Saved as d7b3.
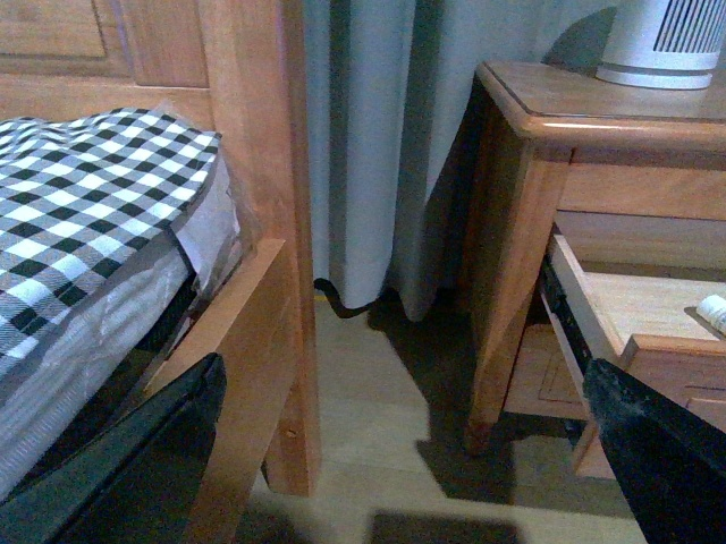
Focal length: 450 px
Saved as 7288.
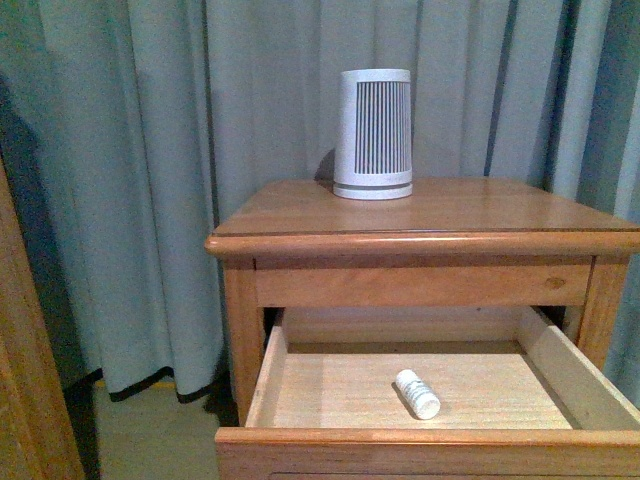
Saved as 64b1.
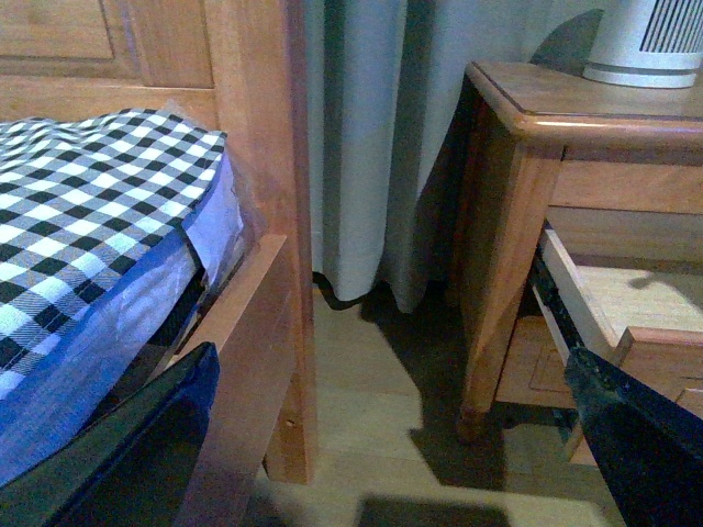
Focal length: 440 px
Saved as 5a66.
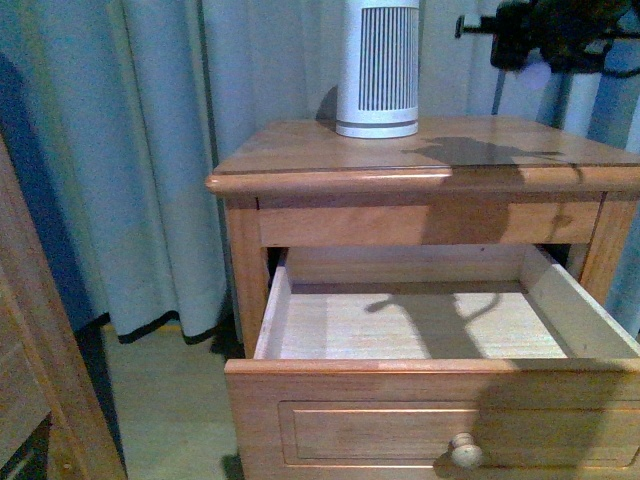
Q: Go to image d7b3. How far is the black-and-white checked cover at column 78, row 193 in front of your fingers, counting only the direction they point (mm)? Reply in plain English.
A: The gripper's remaining advance to be level with the black-and-white checked cover at column 78, row 193 is 161mm.
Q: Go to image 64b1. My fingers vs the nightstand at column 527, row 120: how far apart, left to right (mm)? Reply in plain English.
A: With respect to the gripper tips, the lateral displacement of the nightstand at column 527, row 120 is 149mm right.
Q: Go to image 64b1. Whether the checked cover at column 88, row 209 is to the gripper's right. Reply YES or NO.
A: NO.
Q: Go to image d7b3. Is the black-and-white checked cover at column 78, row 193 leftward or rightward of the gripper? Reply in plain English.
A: Compared with the jaws, the black-and-white checked cover at column 78, row 193 is off to the left.
